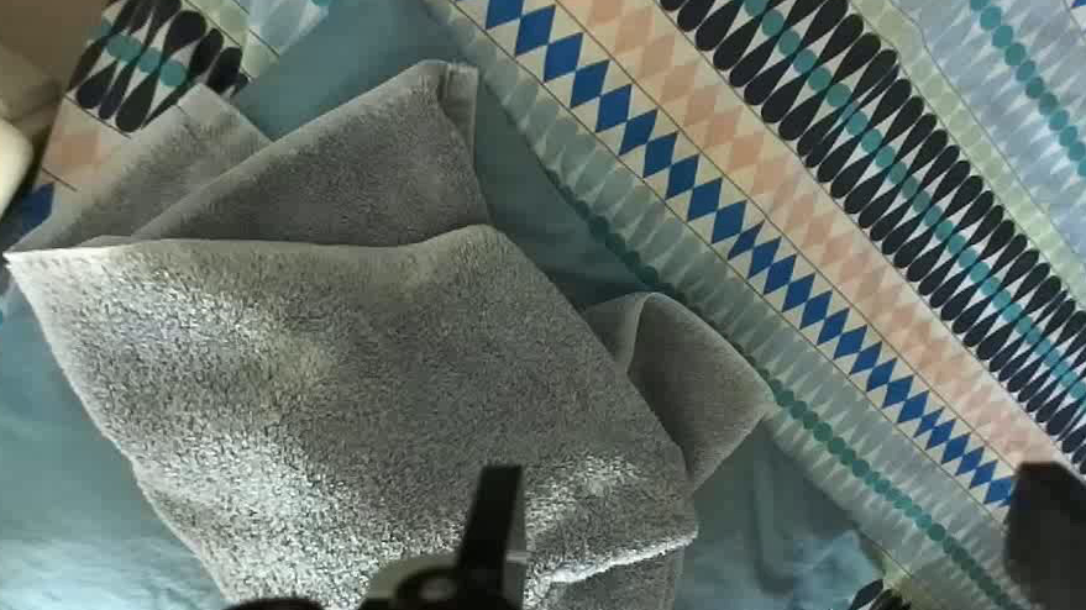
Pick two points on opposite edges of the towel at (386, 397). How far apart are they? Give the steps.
Actual size ≈ 24.4 cm
Endpoints: (206, 566), (530, 263)
Apparent size = √((530 - 206)² + (566 - 263)²) = 444 px
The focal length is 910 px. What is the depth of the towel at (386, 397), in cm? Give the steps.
Distance from the camera = focal length × actual size / apparent size = 910 × 24.4 / 444 = 50.0 cm
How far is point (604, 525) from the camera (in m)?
0.508
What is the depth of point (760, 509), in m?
0.790
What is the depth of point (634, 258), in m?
0.679
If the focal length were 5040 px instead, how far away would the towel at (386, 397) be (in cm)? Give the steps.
Distance from the camera = focal length × actual size / apparent size = 5040 × 24.4 / 444 = 277.0 cm
